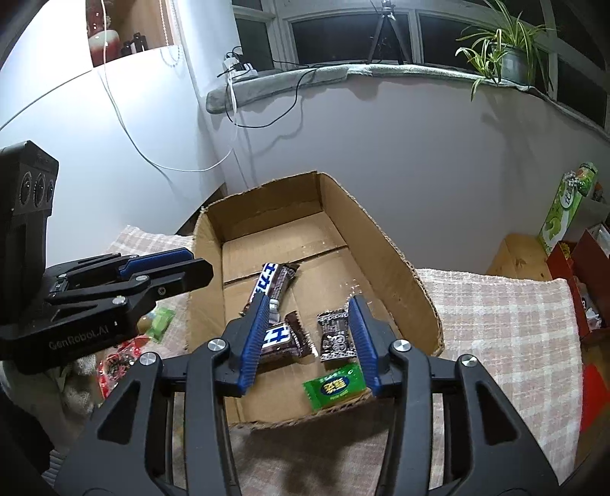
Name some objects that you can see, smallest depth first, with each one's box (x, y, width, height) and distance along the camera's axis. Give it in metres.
1. green snack box: [303, 363, 63, 48]; 0.153 m
2. dark brown snack packet: [317, 308, 40, 54]; 0.174 m
3. dark brown snack packet: [260, 311, 58, 51]; 0.175 m
4. dark brown snack packet: [241, 262, 59, 53]; 0.227 m
5. green snack box: [146, 307, 29, 35]; 0.232 m
6. cardboard box: [188, 172, 255, 253]; 0.319 m
7. white power strip: [223, 57, 35, 25]; 0.613 m

